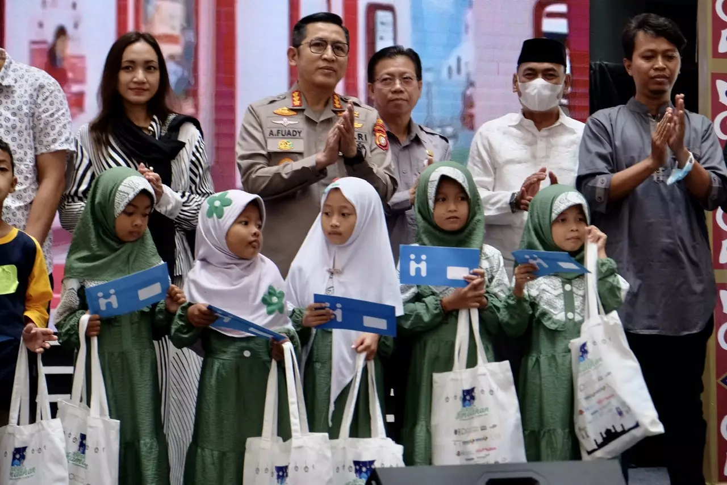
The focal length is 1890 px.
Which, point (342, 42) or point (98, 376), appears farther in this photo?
point (342, 42)

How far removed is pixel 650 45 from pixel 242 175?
197cm

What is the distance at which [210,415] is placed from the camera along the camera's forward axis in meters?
6.80

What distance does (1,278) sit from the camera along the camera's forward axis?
666 cm

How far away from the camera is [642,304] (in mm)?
8234

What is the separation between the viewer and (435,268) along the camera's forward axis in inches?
274

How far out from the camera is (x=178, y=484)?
8.26m

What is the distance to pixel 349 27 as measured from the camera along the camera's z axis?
10.7 m

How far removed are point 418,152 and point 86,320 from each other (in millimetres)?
2938

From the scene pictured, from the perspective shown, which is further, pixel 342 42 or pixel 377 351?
pixel 342 42

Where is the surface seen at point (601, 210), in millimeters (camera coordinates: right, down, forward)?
(1036, -141, 8258)

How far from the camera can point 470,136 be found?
429 inches

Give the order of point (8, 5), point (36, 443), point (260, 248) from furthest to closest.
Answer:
point (8, 5) → point (260, 248) → point (36, 443)

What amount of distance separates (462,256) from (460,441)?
70 centimetres

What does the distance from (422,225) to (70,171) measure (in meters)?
1.51

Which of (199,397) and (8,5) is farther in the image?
(8,5)

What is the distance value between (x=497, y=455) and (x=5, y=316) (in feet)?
5.91

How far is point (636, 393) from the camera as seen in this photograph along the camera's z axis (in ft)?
21.5

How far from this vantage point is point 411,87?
9352 millimetres

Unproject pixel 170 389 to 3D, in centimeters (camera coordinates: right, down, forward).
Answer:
(-79, 60, 773)

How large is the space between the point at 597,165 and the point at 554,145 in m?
0.53

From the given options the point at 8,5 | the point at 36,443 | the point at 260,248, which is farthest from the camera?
the point at 8,5

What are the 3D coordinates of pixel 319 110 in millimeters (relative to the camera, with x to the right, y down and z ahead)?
(-199, -598, 8562)
